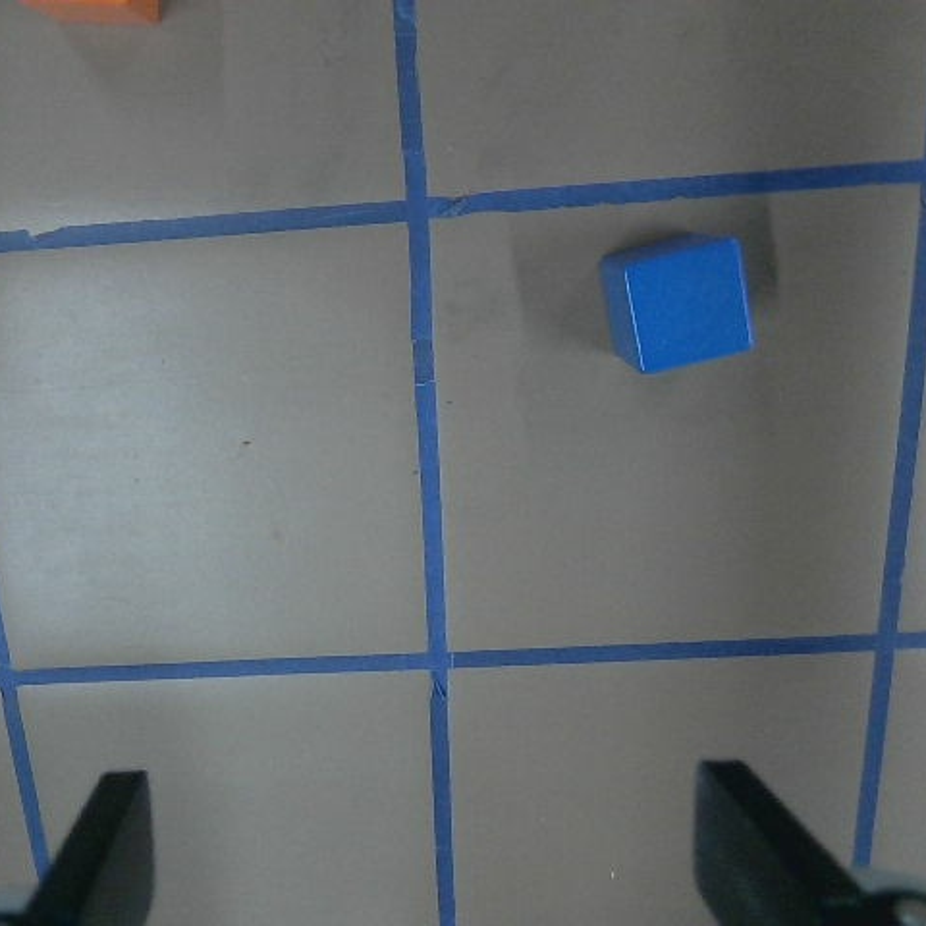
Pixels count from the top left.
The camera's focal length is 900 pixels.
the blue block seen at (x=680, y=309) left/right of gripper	right
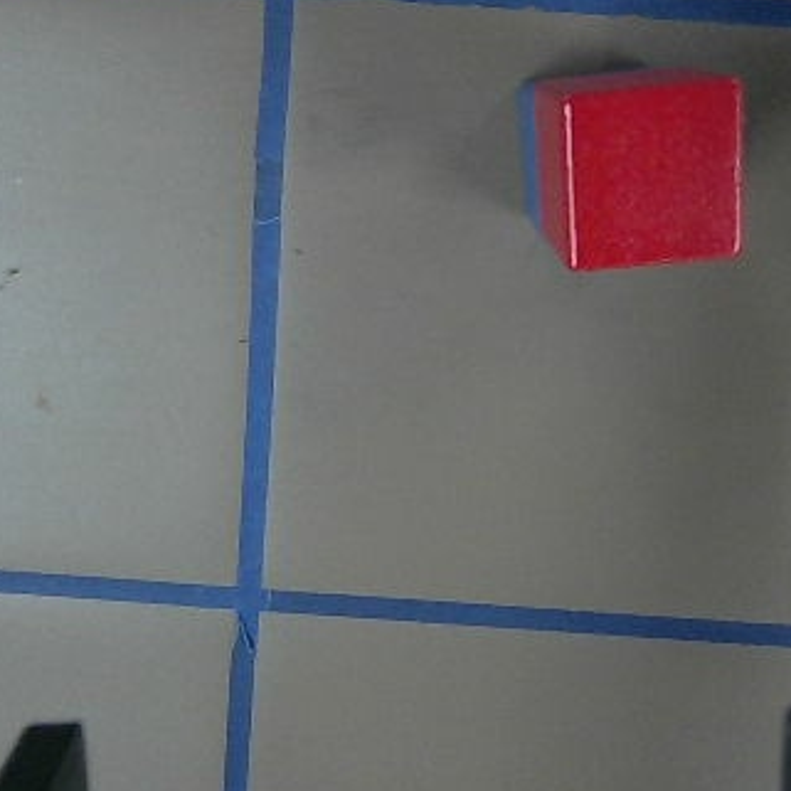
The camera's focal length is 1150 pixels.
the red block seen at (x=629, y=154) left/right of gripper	right
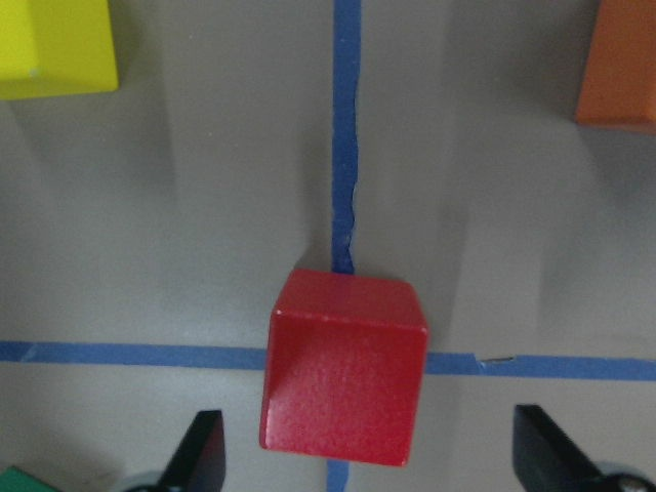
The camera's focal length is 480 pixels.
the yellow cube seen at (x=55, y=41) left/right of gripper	left
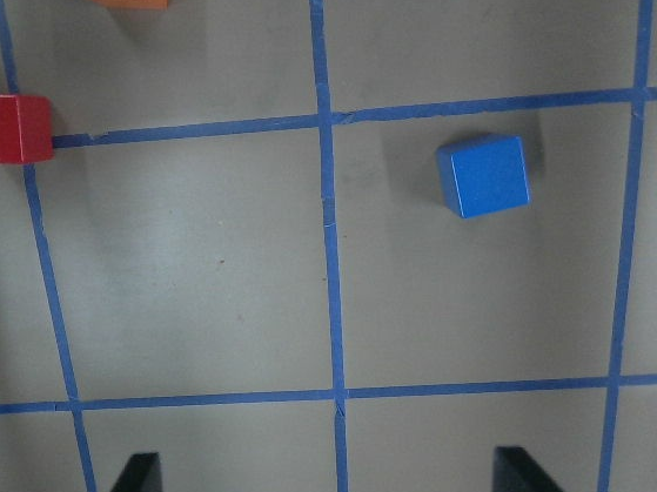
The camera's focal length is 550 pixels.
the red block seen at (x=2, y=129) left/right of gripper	left
